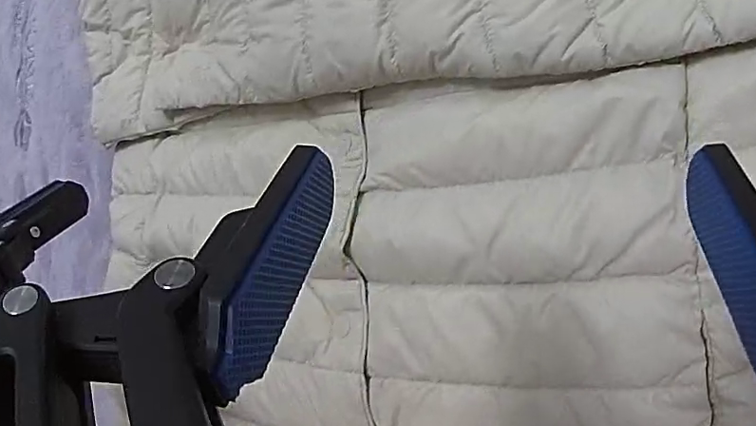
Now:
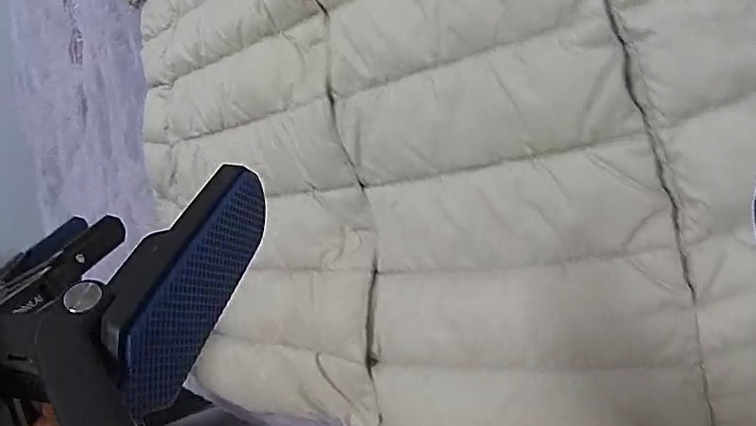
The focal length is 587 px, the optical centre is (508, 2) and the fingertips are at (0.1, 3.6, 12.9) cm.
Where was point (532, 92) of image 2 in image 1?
out of view
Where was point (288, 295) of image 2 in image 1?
out of view
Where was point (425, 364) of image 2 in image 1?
out of view
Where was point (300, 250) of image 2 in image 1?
out of view
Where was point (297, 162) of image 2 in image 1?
[313, 416]
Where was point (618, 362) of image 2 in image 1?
out of view
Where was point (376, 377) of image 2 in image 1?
out of view
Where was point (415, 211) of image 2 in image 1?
out of view
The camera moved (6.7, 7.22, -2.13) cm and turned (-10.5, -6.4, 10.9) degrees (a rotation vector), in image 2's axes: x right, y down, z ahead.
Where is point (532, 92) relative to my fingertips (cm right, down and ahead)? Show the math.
Match in image 1: out of view, so can't triangulate
Depth ≈ 18.8 cm
Right of the camera = (x - centre x) × depth / focal length = (532 - 508) × 18.8 / 587 = 0.8 cm
Down from the camera = (y - centre y) × depth / focal length = (92 - 2) × 18.8 / 587 = 2.9 cm
From the fingertips = (right, down, depth) - fingertips = (0.8, 2.9, 18.8) - (0.1, 3.6, 12.9) = (0.7, -0.7, 5.9) cm
Between the fingers? no
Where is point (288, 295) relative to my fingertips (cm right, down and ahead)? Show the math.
Match in image 1: out of view, so can't triangulate
Depth ≈ 23.4 cm
Right of the camera ≈ -10.2 cm
Down from the camera ≈ 13.6 cm
From the fingertips = (right, down, depth) - fingertips = (-10.2, 13.6, 23.4) - (0.1, 3.6, 12.9) = (-10.3, 10.0, 10.5) cm
Between the fingers? no
